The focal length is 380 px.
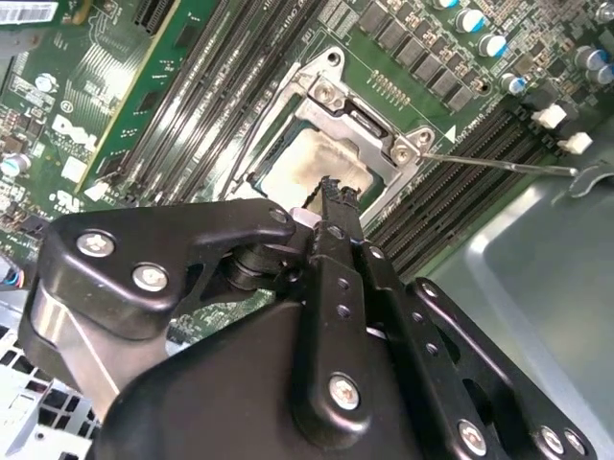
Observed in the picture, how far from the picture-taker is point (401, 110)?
6.79 inches

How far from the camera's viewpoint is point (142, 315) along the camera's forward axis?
0.065 metres

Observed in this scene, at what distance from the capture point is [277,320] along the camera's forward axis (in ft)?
0.261

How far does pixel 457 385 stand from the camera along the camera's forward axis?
76 mm

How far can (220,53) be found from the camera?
0.157 meters

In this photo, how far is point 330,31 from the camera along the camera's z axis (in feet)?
0.508

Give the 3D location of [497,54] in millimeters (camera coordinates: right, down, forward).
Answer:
(78, -71, 154)

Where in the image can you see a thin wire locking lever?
(499, 163)

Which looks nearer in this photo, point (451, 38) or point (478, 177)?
point (451, 38)

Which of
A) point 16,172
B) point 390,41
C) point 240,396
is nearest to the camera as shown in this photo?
point 240,396

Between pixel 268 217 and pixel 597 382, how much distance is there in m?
0.125

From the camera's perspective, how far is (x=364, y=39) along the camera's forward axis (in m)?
0.157

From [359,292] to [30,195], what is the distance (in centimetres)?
18.4

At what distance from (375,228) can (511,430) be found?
12.9cm

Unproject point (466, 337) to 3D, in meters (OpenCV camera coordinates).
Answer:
(0.044, 0.030, 0.103)

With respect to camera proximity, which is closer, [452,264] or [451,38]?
[451,38]

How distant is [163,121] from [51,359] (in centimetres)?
12.2

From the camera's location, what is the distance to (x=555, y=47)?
16.0 centimetres
